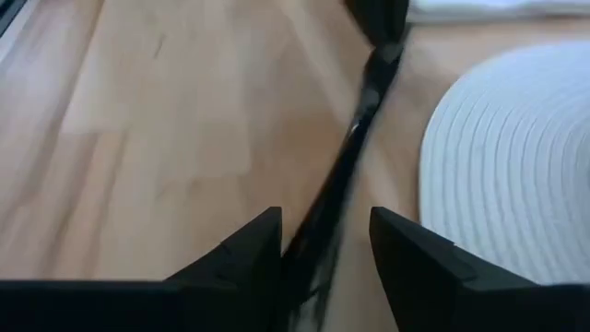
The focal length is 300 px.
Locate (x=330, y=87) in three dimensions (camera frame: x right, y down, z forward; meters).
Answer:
(0.019, -0.044, 0.165)

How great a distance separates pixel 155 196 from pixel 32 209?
0.143 ft

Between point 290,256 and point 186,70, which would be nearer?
point 290,256

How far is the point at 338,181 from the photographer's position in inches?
4.89

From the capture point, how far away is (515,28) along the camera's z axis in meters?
0.220

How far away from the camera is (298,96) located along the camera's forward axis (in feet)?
0.520

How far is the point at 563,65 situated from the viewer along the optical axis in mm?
187

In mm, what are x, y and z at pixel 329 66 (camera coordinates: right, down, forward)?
(19, -60, 178)

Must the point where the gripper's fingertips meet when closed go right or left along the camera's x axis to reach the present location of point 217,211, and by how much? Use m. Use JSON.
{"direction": "left", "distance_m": 0.041}

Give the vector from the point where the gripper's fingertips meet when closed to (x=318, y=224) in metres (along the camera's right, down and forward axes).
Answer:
(-0.002, 0.003, 0.002)

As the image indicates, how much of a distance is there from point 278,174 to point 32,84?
0.143 metres

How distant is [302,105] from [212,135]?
4.8 centimetres

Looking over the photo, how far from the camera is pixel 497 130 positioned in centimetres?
14.4

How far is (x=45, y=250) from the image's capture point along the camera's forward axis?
100 mm

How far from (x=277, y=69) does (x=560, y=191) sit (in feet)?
0.483

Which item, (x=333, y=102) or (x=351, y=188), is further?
(x=333, y=102)

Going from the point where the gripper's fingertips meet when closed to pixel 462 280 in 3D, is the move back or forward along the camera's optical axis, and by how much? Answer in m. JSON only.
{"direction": "back", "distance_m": 0.052}

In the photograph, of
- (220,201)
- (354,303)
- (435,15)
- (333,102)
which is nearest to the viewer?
(354,303)

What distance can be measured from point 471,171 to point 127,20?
230mm

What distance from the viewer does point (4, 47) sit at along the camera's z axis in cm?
17.6

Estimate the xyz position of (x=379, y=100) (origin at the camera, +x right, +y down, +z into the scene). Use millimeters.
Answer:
(44, -35, 159)

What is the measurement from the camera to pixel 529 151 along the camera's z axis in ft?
0.447

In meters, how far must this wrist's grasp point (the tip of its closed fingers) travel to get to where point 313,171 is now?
0.024

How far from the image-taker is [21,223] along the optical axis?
0.106m

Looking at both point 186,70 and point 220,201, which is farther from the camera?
point 186,70

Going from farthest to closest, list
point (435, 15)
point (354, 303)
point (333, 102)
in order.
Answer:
point (435, 15) > point (333, 102) > point (354, 303)

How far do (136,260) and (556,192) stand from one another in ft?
0.538
